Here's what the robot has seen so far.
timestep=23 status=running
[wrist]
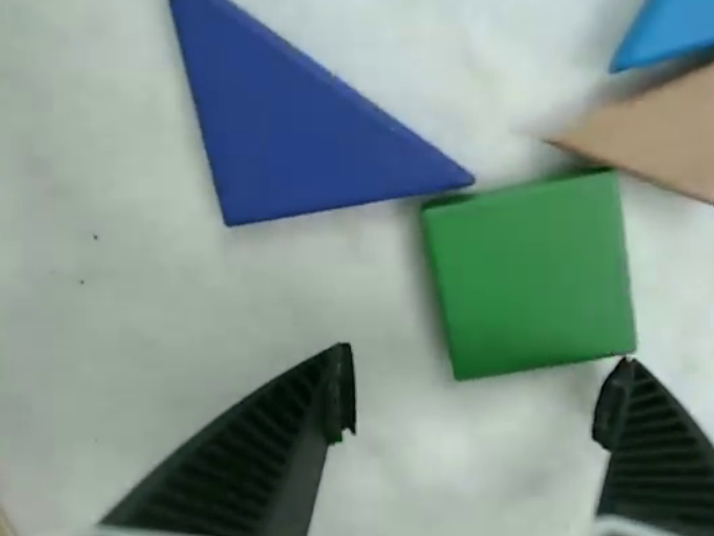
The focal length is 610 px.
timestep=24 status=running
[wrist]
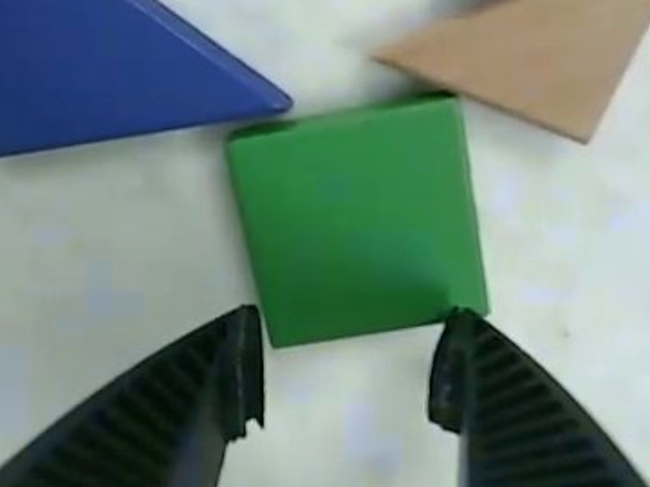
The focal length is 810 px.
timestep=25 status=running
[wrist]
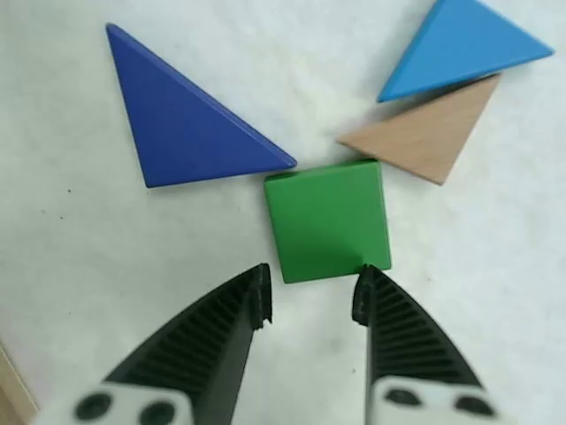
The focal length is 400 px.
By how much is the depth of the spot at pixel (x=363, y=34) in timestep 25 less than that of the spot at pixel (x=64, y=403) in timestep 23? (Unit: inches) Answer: 1.2 inches
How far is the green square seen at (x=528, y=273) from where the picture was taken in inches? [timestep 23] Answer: 4.3 inches
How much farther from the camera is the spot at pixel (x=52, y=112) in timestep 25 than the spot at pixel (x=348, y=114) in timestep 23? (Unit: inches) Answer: 0.9 inches
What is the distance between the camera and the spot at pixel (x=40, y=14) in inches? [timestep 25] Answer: 4.6 inches
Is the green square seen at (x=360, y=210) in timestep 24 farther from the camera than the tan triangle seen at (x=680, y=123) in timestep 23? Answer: yes
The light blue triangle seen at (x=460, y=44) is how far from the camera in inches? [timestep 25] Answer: 4.1 inches
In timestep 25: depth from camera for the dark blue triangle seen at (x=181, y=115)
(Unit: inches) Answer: 4.6 inches
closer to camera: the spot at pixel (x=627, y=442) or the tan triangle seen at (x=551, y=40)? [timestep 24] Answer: the tan triangle seen at (x=551, y=40)
